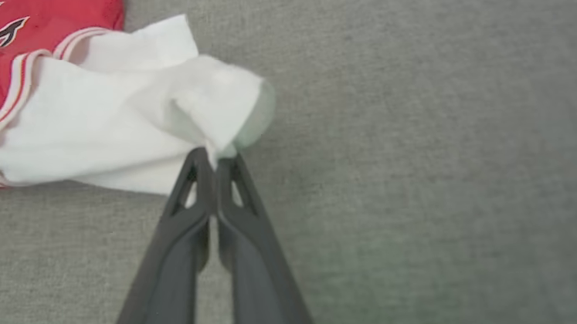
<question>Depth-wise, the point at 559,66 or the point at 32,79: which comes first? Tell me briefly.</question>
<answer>the point at 32,79</answer>
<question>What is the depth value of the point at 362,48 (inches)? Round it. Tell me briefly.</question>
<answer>Depth: 7 in.</answer>
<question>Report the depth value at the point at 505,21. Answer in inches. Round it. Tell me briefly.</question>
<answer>It's about 7 in away.</answer>
